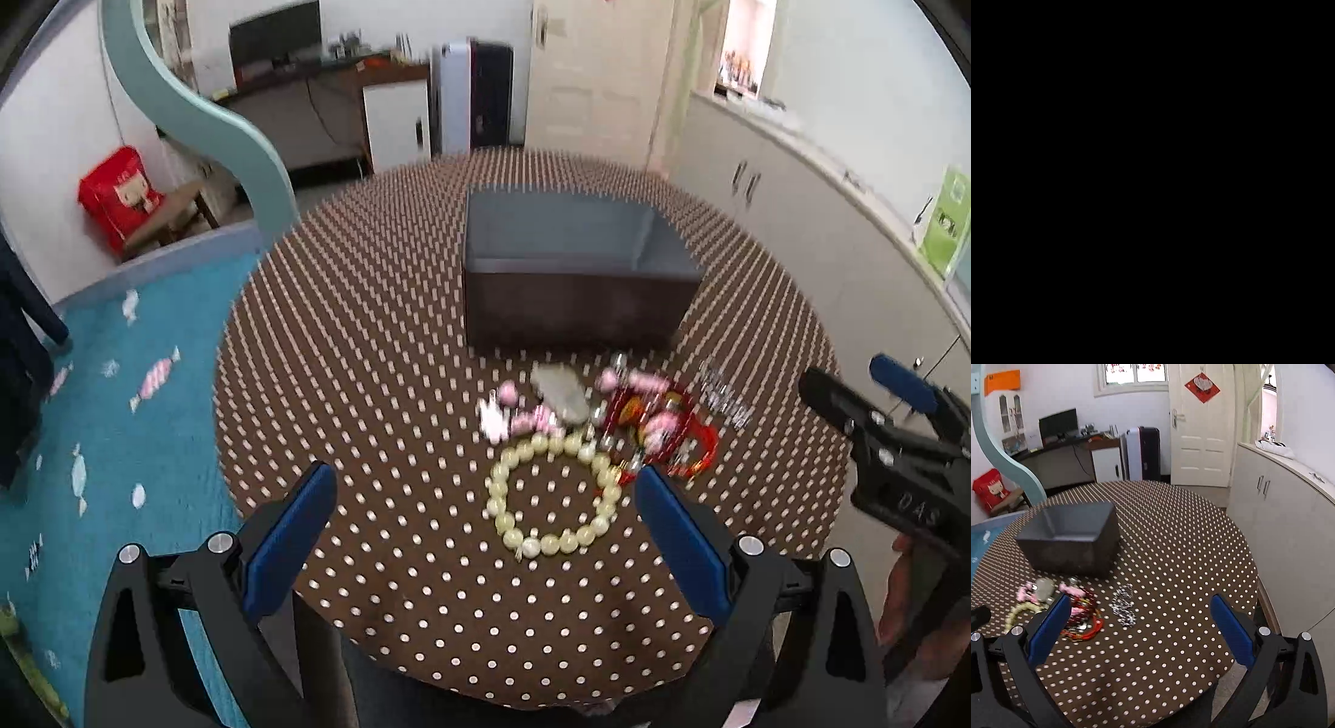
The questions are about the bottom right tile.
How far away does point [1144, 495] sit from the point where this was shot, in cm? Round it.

42 centimetres

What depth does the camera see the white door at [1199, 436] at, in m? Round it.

1.75 metres

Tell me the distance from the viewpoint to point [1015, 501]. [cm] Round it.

132 centimetres

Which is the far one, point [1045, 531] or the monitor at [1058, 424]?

the monitor at [1058, 424]

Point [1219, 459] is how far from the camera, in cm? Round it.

194 centimetres

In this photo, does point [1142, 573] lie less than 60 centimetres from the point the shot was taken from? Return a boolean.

true

